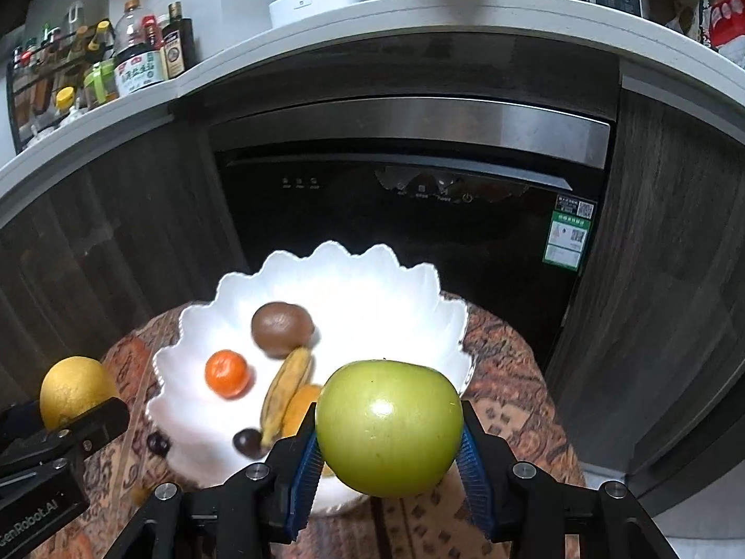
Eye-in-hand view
Check whether the apple at (388,426) measures more than 0.089 m from side to side.

Nope

